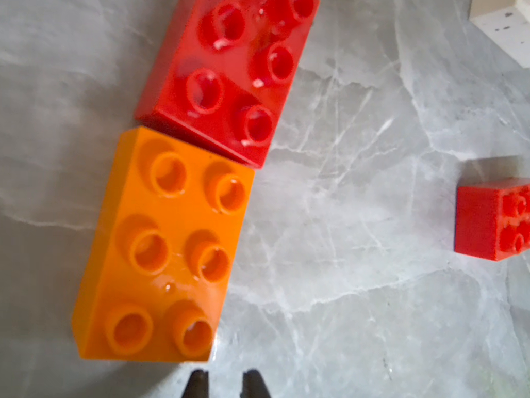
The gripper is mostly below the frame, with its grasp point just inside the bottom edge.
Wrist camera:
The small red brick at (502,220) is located 0.15 metres from the end effector's fingertips.
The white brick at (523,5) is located 0.20 metres from the end effector's fingertips.
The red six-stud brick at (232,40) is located 0.09 metres from the end effector's fingertips.
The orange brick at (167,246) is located 0.05 metres from the end effector's fingertips.
